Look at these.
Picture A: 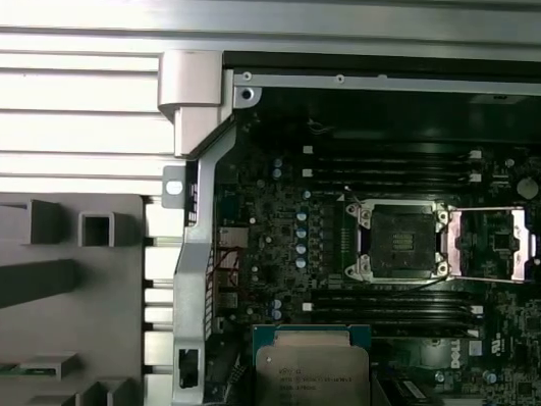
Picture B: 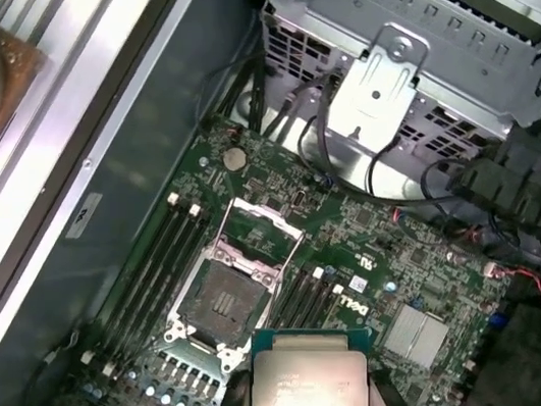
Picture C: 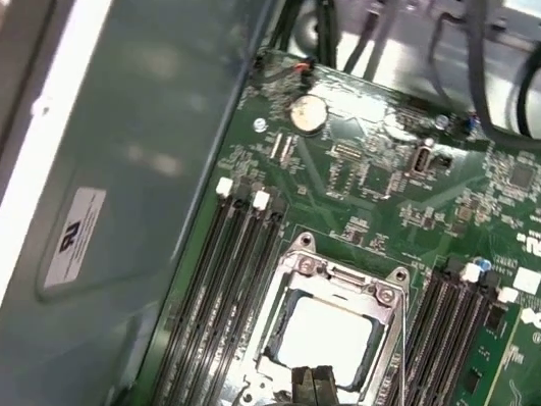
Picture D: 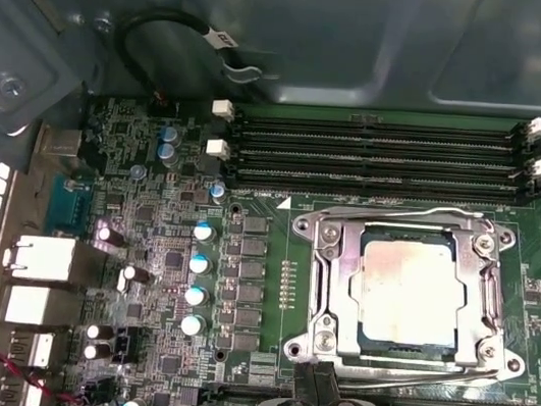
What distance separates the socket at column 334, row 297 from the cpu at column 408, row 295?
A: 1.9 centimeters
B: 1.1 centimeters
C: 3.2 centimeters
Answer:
C: 3.2 centimeters
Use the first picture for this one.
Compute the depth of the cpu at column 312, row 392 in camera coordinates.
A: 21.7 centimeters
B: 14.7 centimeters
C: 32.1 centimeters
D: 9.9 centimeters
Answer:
B: 14.7 centimeters
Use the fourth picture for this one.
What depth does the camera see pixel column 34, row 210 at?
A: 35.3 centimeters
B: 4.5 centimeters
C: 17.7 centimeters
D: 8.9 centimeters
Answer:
C: 17.7 centimeters
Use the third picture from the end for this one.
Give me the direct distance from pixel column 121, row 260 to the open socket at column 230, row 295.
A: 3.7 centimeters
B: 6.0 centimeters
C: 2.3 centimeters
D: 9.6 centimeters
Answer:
D: 9.6 centimeters
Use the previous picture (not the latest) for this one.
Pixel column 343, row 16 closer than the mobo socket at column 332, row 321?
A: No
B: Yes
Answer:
A: No
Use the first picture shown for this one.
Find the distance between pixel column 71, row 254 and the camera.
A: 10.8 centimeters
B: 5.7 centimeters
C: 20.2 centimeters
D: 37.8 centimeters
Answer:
D: 37.8 centimeters
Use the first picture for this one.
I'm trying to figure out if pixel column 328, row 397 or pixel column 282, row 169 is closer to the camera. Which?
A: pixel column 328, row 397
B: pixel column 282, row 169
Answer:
A: pixel column 328, row 397
